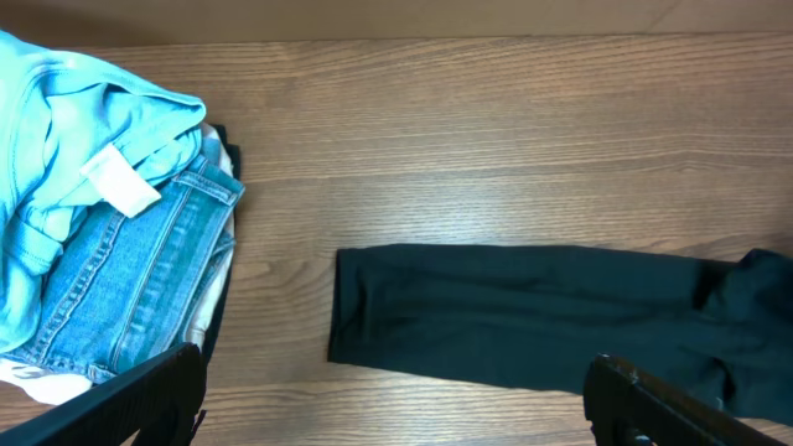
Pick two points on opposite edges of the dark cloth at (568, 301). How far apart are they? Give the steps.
True size: about 15.2 cm
Edge pixels: (560, 389), (573, 247)
Apparent size = sqrt((573 - 560)^2 + (389 - 247)^2) = 143 px
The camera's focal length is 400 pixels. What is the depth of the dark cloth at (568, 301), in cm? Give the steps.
Distance from the camera = focal length * true size / apparent size = 400 * 15.2 / 143 = 42.5 cm
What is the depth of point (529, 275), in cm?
43.9
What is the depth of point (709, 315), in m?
0.439
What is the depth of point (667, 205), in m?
0.463
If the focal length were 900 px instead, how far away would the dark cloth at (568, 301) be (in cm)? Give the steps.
Distance from the camera = focal length * true size / apparent size = 900 * 15.2 / 143 = 95.7 cm
